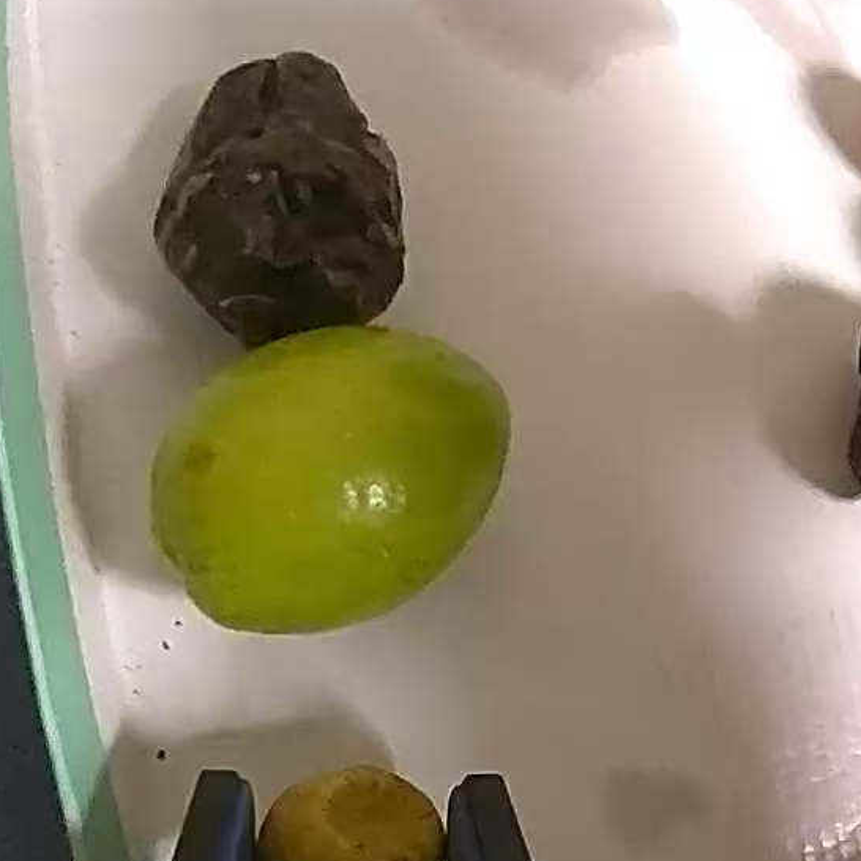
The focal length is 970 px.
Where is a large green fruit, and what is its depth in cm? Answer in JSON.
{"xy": [335, 469], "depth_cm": 11.4}
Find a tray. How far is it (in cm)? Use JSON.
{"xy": [825, 732], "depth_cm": 15.2}
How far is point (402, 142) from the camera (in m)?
0.166
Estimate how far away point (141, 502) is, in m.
0.144
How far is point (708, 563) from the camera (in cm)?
15.6
